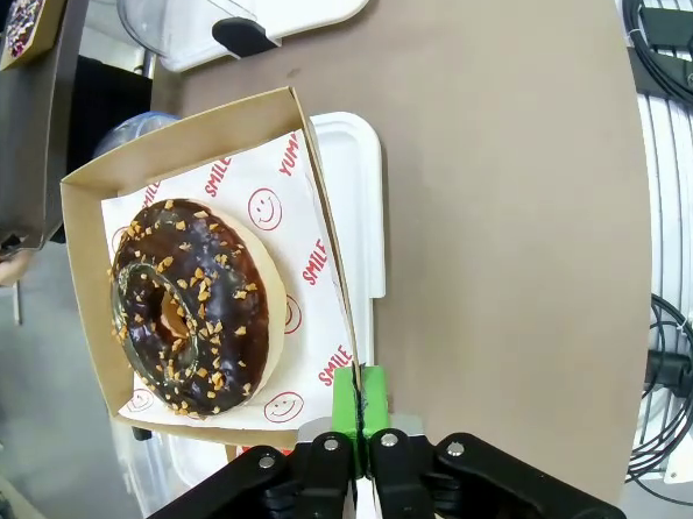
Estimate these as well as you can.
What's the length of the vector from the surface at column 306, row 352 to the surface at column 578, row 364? roughly 28.5 centimeters
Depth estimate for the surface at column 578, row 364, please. I'd estimate 33.8 centimeters.
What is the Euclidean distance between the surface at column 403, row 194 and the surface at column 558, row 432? Approximately 27.5 centimeters.
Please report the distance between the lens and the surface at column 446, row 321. Depth: 38.4 centimeters.
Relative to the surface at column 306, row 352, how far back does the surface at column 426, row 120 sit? That's about 20.7 centimeters.
